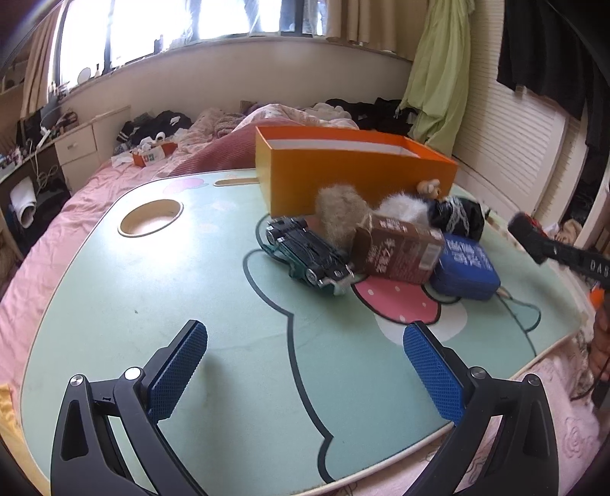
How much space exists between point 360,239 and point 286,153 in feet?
0.32

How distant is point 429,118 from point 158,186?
1104mm

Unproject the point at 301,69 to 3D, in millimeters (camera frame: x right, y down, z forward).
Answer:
(-15, -1068, 1032)

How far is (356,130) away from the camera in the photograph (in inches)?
12.10

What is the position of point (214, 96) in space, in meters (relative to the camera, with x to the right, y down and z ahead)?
(-0.526, -0.935, 1.067)

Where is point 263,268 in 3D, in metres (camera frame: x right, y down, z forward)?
(-0.030, 0.009, 0.168)

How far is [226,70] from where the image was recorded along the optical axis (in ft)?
3.21

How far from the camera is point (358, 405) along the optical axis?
96 mm

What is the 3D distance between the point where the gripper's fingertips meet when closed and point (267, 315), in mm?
23

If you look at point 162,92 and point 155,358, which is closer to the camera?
point 155,358

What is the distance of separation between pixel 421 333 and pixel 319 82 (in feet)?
4.76

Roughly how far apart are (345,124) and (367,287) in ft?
2.53

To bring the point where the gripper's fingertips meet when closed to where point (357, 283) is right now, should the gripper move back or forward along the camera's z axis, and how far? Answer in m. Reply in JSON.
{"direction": "forward", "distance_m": 0.032}

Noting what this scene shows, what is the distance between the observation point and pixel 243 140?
1.126ft

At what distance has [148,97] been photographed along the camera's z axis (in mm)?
959

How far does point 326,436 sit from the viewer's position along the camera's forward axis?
8.3 centimetres

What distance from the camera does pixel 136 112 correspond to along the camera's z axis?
998 millimetres

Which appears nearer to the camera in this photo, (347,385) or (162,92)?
(347,385)

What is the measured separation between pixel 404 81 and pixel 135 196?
158.0 cm

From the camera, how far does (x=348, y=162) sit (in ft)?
0.66

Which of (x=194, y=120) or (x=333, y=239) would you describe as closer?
(x=333, y=239)

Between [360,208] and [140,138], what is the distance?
4.516 ft

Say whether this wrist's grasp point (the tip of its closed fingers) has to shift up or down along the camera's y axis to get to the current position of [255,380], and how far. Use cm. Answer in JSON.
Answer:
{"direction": "down", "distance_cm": 2.7}

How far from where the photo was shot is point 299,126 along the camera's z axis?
284mm

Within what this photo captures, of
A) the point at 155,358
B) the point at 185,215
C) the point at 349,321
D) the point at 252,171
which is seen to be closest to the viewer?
the point at 155,358

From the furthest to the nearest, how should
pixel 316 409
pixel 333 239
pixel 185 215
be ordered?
pixel 185 215 → pixel 333 239 → pixel 316 409

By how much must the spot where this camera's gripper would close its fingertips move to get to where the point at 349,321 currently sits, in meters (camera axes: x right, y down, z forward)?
(0.027, 0.004, 0.006)
